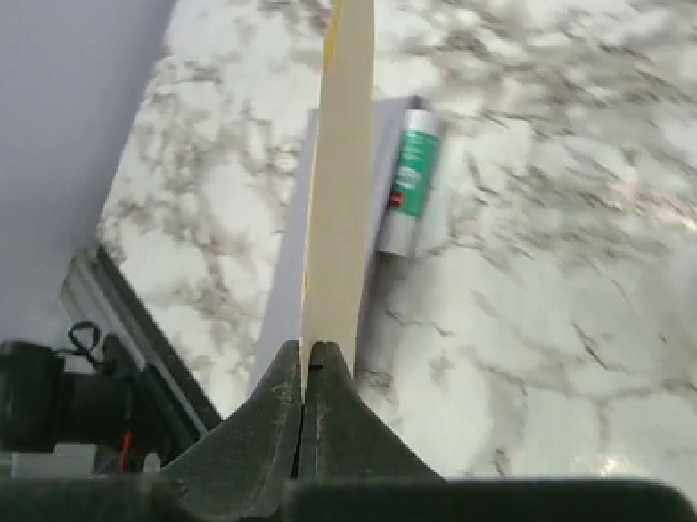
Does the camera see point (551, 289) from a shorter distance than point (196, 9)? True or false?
true
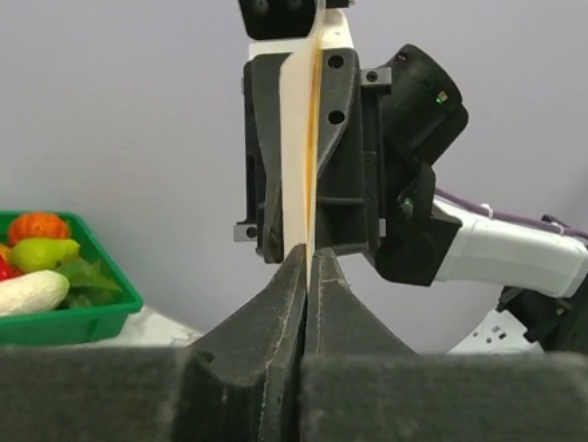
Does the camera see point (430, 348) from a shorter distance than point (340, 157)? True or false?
false
